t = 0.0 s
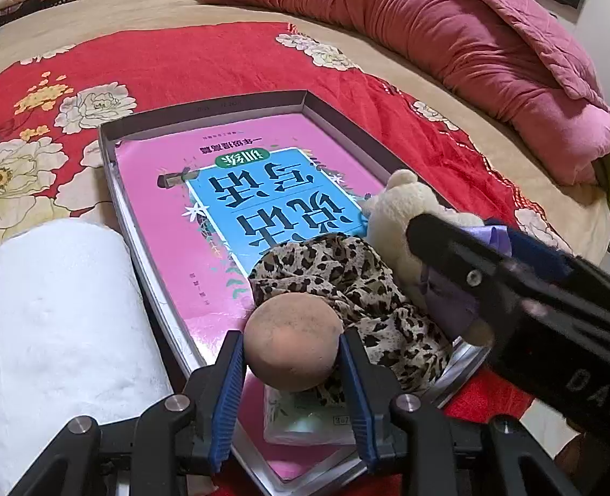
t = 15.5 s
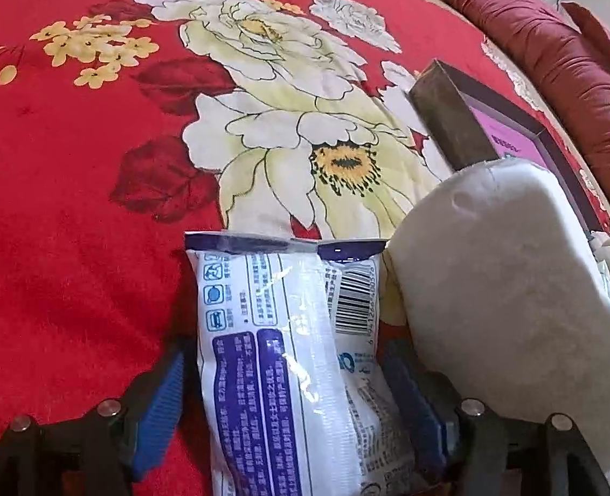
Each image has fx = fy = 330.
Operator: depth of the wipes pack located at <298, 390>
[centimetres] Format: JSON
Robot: {"value_cm": 8.3}
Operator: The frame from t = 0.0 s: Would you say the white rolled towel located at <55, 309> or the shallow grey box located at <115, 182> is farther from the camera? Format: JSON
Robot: {"value": "shallow grey box"}
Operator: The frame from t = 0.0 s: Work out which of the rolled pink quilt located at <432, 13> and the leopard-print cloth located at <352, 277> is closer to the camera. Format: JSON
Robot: {"value": "leopard-print cloth"}
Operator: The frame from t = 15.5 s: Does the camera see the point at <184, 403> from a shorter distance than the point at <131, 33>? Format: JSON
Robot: {"value": true}
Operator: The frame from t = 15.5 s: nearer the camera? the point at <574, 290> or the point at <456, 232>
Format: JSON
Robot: {"value": "point at <574, 290>"}
